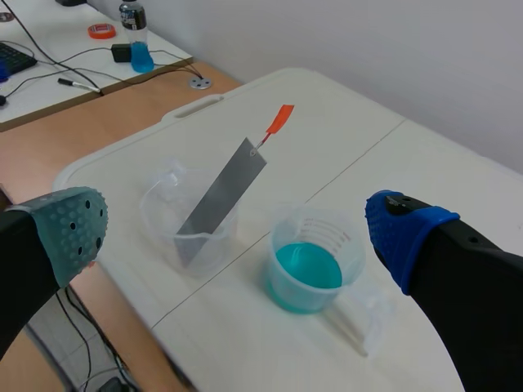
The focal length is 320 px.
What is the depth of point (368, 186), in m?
0.476
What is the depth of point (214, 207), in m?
0.337
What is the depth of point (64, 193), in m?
0.095
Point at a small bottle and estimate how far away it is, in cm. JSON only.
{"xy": [140, 50], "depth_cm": 98.2}
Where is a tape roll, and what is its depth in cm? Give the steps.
Location: (102, 30)
Opposite edges: (87, 32), (115, 30)
Size in pixels = √((115 − 87)² + (32 − 30)²) = 28 px
Real size ≈ 9.5 cm
Depth = focal length × real size ÷ size in pixels = 320 × 9.5 ÷ 28 = 108.6 cm
